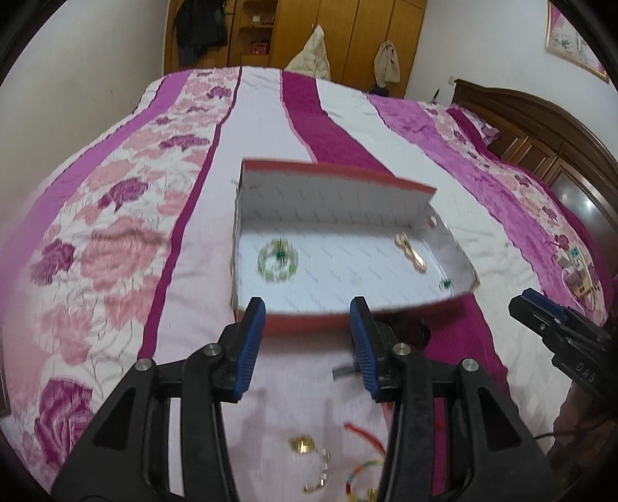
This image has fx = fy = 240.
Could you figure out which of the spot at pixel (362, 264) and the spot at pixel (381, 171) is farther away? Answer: spot at pixel (381, 171)
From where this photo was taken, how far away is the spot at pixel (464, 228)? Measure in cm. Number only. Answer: 38.8
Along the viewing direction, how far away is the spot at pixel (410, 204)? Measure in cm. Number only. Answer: 32.4
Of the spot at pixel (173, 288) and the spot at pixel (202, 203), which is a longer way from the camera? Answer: spot at pixel (202, 203)
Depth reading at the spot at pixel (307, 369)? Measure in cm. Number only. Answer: 18.2
